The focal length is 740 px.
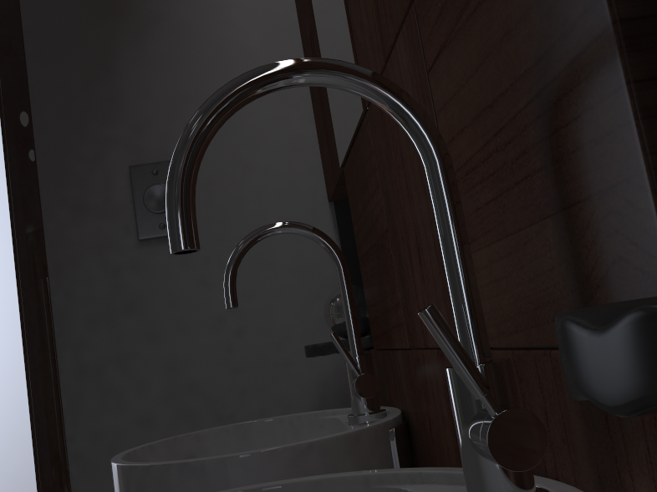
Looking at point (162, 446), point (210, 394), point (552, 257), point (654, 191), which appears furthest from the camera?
point (210, 394)

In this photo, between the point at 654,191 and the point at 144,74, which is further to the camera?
the point at 144,74

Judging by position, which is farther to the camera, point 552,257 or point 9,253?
point 9,253

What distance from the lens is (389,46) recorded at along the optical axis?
0.79 m

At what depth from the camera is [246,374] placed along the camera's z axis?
5.05 feet

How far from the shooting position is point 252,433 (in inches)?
49.4

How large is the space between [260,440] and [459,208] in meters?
0.88

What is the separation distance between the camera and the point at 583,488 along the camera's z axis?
0.46 metres

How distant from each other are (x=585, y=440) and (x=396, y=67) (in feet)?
1.50

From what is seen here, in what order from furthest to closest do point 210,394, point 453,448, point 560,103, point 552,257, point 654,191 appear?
point 210,394, point 453,448, point 552,257, point 560,103, point 654,191

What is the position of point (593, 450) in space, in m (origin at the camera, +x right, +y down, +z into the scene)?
(0.15, 0.12, 0.43)

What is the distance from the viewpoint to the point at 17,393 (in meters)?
3.00

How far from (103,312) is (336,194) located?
544 mm

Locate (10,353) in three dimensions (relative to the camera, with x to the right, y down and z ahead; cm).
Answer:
(-131, 44, 302)

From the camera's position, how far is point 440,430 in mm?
831

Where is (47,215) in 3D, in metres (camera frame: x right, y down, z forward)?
(-0.60, -0.06, 1.55)

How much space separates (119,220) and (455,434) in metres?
1.01

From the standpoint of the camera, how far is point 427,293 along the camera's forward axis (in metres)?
0.79

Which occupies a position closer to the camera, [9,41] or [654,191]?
[654,191]

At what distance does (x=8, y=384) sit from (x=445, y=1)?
291 centimetres

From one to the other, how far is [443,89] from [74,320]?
3.73 ft

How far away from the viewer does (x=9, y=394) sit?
3.00 metres

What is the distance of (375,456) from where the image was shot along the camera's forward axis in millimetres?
933
